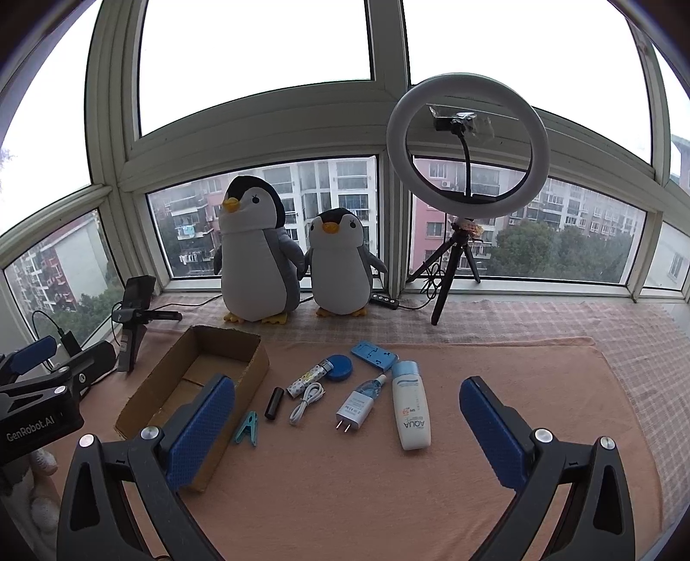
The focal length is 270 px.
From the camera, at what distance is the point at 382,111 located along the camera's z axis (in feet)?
1.12

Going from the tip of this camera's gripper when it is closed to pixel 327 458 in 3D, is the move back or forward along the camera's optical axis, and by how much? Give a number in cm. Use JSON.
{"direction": "forward", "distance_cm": 15.6}

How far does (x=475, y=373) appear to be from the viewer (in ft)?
1.26

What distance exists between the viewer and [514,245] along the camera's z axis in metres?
0.59

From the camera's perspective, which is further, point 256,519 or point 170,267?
point 170,267

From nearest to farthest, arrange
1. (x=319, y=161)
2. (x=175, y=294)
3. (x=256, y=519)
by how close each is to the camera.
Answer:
(x=256, y=519) → (x=319, y=161) → (x=175, y=294)

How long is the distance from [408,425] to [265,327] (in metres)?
0.33

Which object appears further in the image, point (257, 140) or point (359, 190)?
point (359, 190)

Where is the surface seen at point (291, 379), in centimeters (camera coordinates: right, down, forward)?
(-8.5, 12.2, 39.4)

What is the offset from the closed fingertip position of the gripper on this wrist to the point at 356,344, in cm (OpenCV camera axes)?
(1.5, 3.9, 32.9)

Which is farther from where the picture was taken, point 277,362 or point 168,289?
point 168,289

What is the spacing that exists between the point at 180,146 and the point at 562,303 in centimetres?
96.8

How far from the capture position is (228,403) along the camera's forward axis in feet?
0.31

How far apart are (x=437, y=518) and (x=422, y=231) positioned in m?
0.54

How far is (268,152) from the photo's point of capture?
0.41 metres

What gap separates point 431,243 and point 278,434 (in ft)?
1.63

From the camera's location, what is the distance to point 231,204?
1.315 ft

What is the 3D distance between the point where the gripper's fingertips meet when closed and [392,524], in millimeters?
225

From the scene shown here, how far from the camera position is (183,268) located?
2.333 ft

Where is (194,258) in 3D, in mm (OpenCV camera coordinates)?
(-450, -125, 692)

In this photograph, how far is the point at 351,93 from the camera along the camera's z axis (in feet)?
1.08

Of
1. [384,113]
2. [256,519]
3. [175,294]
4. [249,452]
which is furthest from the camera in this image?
[175,294]

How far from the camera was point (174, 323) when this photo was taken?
0.52 m

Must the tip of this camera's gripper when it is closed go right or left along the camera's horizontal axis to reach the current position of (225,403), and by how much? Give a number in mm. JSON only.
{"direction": "left", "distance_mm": 48}

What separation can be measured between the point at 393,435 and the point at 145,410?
367mm

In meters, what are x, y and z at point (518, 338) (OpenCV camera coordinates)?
(0.337, 0.074, 0.446)

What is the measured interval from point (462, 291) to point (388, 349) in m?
0.27
